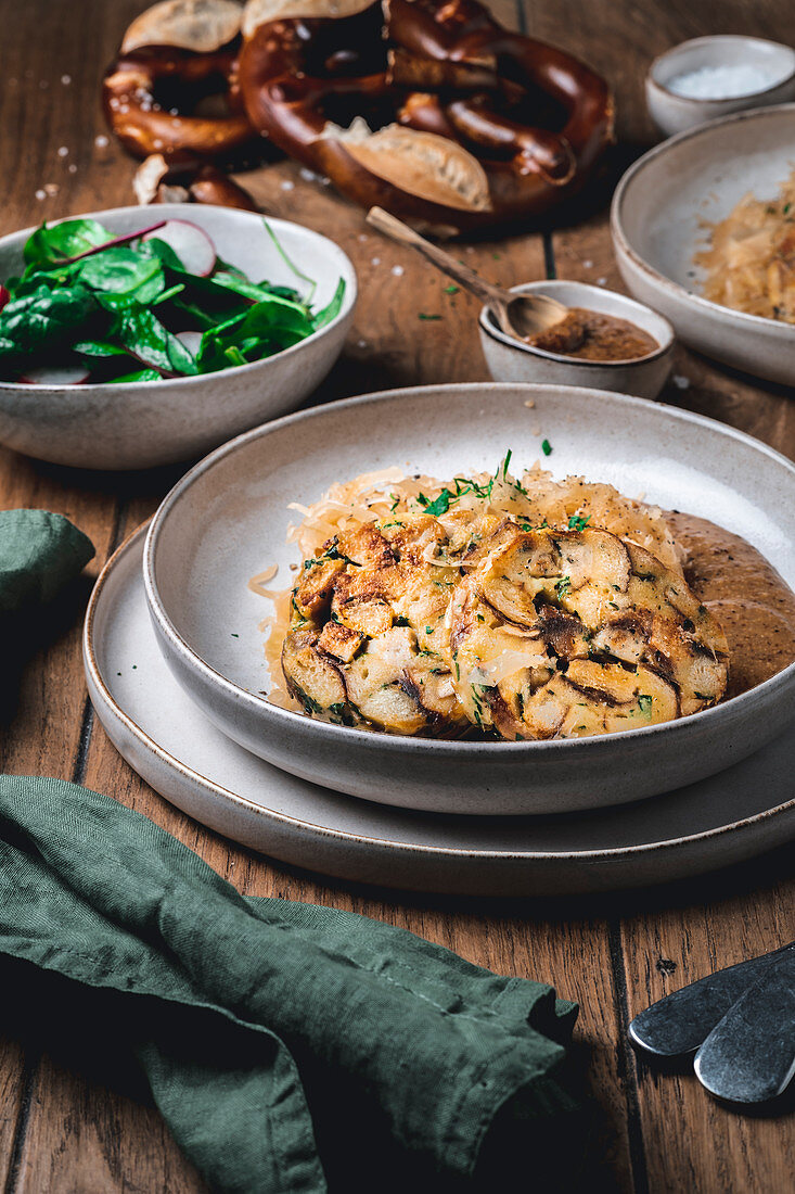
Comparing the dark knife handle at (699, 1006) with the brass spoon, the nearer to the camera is the dark knife handle.
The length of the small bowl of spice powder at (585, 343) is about 78 mm.
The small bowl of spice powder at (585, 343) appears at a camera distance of 715 mm.
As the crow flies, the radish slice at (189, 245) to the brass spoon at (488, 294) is 131 mm.
